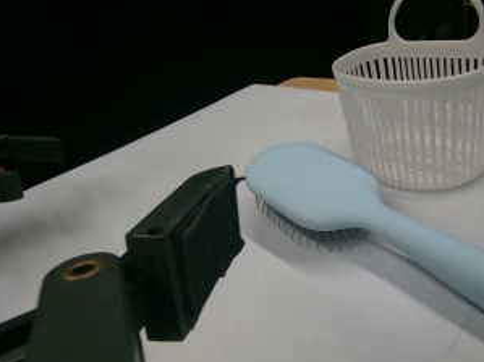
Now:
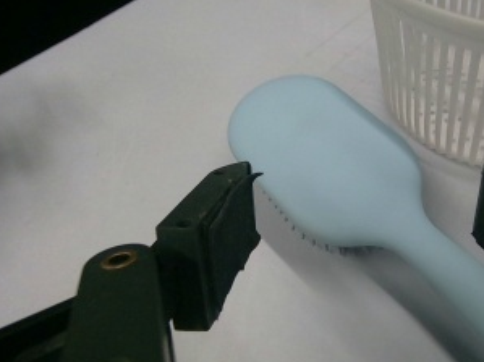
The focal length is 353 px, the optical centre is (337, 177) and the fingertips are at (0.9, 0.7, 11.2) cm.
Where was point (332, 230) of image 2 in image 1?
[320, 216]
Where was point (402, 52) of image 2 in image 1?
[364, 115]
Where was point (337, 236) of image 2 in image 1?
[322, 223]
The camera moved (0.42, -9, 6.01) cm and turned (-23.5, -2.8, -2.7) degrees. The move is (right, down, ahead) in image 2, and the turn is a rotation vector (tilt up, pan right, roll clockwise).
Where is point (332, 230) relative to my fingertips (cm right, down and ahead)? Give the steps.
In image 1: (320, 216)
Lens distortion: small
With the camera's turn undone = (320, 216) rotated by (23.5, 2.8, 2.7) degrees = (339, 67)
Parallax in y = 67 - 230 = -163 px
Pixels from centre = 67 - 177 = -110 px
Depth = (focal length × move down - pixels from centre × move ahead) / parallax = (353 × (-9) - (-110) × 6.01) / (-163) = (-3177 - (-661.1)) / (-163) = -2515.9 / (-163) = 15.4 cm
Right of the camera = (x - centre x) × depth / focal length = (332 - 337) × 15.4 / 353 = -0.2 cm
Down from the camera = (y - centre y) × depth / focal length = (230 - 177) × 15.4 / 353 = 2.3 cm
Offset = (right, down, depth) - fingertips = (-0.2, 2.3, 15.4) - (0.9, 0.7, 11.2) = (-1.1, 1.6, 4.2) cm
Would closing now pinch that exact spot? no
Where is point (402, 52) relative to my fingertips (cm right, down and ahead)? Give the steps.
In image 1: (364, 115)
Lens distortion: small
With the camera's turn undone = (364, 115) rotated by (23.5, 2.8, 2.7) degrees = (395, -55)
Parallax in y = -55 - 52 = -107 px
Pixels from centre = -55 - 177 = -232 px
Depth = (focal length × move down - pixels from centre × move ahead) / parallax = (353 × (-9) - (-232) × 6.01) / (-107) = (-3177 - (-1394.32)) / (-107) = -1782.68 / (-107) = 16.7 cm
Right of the camera = (x - centre x) × depth / focal length = (402 - 337) × 16.7 / 353 = 3.1 cm
Down from the camera = (y - centre y) × depth / focal length = (52 - 177) × 16.7 / 353 = -5.9 cm
Offset = (right, down, depth) - fingertips = (3.1, -5.9, 16.7) - (0.9, 0.7, 11.2) = (2.2, -6.6, 5.5) cm
Would closing now pinch that exact spot? no
